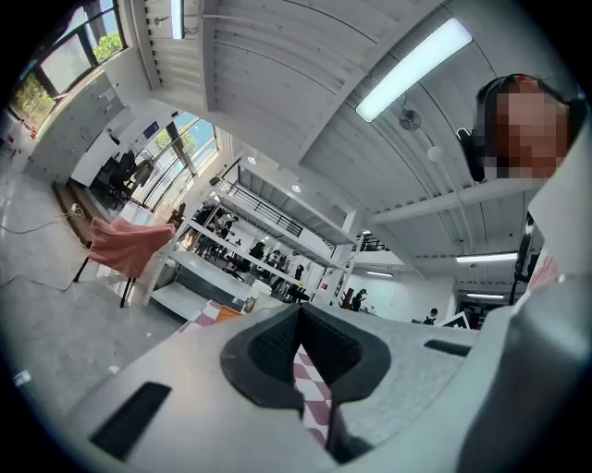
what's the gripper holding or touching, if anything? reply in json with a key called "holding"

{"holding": null}

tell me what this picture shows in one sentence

a tilted fisheye view from a gripper in a big white industrial-style room with a pink cloth draped over a chair, a metal frame, people in the background, and a person with a blurred face at the upper right.

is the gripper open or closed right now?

the gripper is open, with a gap between its two black fingers.

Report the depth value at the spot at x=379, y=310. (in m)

4.45

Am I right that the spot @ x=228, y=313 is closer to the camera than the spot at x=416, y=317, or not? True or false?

true

